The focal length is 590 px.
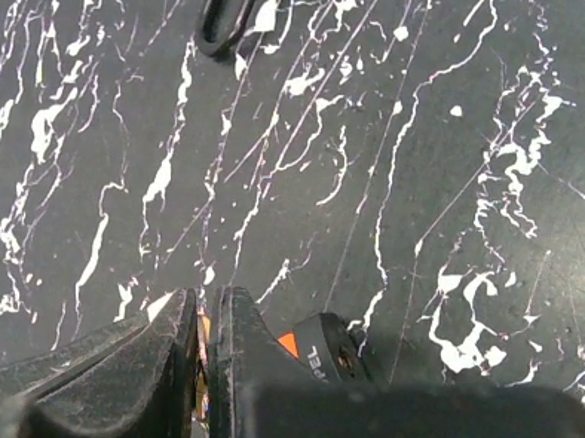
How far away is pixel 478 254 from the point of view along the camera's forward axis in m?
0.246

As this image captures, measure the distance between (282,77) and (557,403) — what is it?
0.287 metres

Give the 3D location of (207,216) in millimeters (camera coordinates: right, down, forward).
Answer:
(-47, -2, 317)

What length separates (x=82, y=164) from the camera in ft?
1.231

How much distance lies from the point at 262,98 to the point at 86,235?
0.145 m

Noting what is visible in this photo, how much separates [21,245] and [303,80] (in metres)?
0.233

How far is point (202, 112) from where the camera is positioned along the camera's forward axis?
33.1 centimetres

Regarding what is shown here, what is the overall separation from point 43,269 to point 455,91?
0.278 meters

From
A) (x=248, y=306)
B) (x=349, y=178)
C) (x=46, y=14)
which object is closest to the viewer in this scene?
(x=248, y=306)

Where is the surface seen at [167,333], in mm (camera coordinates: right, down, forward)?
(-23, 21, 104)

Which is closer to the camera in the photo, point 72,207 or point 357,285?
point 357,285

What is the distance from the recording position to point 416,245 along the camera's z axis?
0.849 feet

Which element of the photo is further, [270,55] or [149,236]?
[149,236]

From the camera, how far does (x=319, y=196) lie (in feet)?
0.937

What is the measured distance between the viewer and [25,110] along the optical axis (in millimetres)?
417

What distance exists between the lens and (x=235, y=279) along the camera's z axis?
30.1 centimetres

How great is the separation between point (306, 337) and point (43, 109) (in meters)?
0.274

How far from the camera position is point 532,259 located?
0.774ft

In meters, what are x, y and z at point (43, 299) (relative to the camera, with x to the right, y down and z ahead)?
(-0.165, 0.053, 0.373)

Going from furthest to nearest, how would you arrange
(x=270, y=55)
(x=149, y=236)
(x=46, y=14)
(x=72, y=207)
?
(x=46, y=14) → (x=72, y=207) → (x=149, y=236) → (x=270, y=55)

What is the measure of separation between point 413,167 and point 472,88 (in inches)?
1.62

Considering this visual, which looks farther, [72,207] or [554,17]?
[72,207]

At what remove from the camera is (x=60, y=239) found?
374mm
